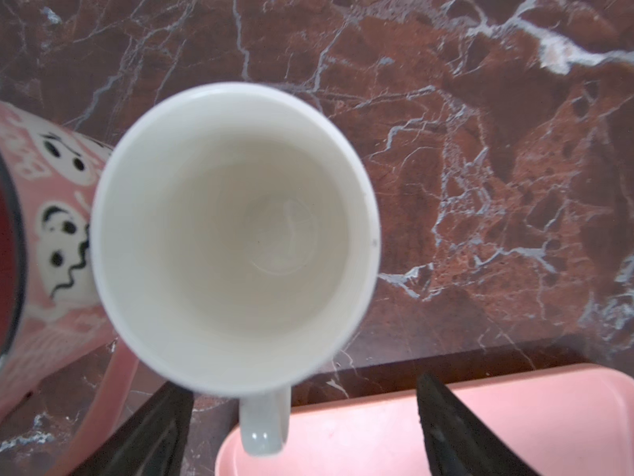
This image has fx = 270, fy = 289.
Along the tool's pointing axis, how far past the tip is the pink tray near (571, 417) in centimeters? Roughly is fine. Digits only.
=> 4
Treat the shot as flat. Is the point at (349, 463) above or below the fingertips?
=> Below
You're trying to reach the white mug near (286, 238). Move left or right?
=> left
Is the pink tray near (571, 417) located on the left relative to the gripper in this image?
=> No
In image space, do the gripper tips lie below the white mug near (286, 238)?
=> Yes
